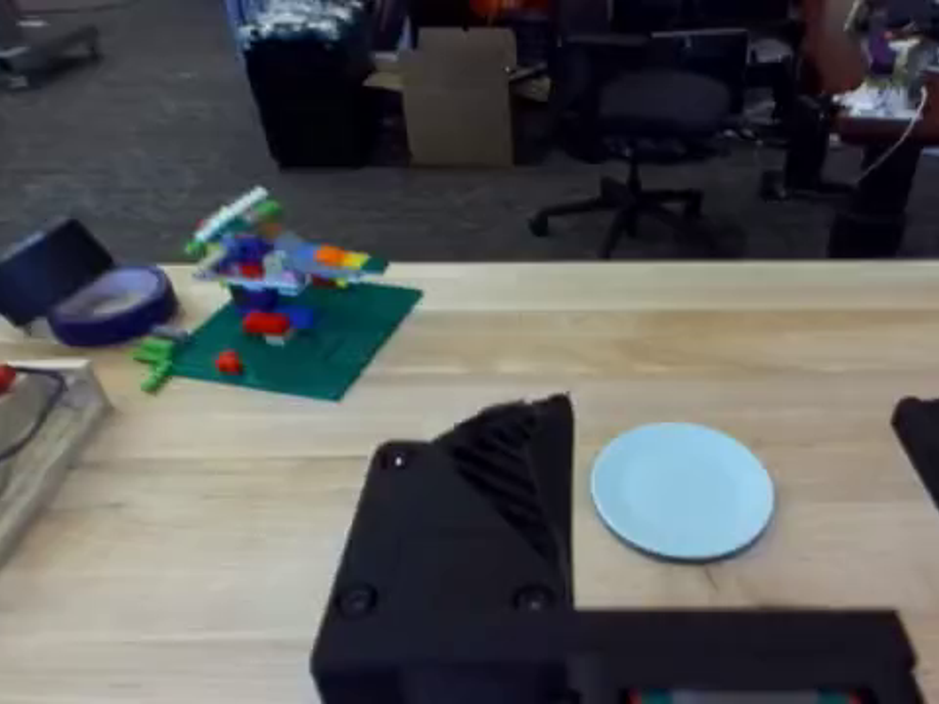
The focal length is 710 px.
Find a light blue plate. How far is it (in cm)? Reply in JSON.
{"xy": [681, 480], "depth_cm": 46.3}
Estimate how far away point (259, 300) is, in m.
0.592
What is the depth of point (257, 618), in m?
0.388
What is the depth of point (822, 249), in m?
2.565
